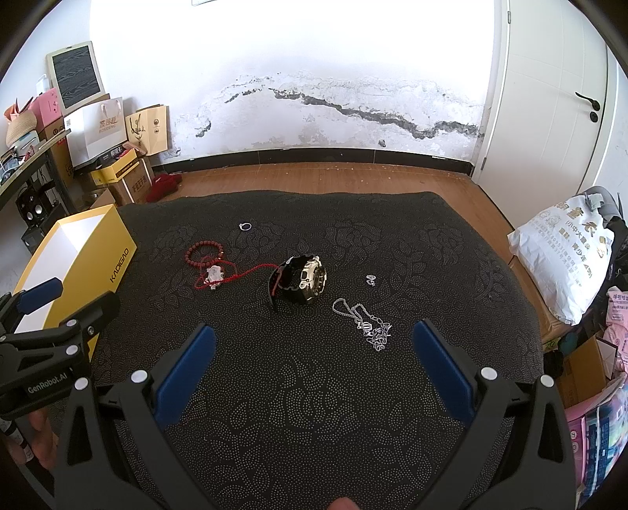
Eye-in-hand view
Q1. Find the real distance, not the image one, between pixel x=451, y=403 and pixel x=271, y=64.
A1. about 63.4 inches

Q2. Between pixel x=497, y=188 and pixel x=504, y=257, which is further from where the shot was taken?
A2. pixel x=497, y=188

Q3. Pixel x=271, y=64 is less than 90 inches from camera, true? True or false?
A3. true

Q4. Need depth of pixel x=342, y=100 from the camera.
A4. about 49.7 inches

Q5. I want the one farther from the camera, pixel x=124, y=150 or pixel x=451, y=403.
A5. pixel x=124, y=150

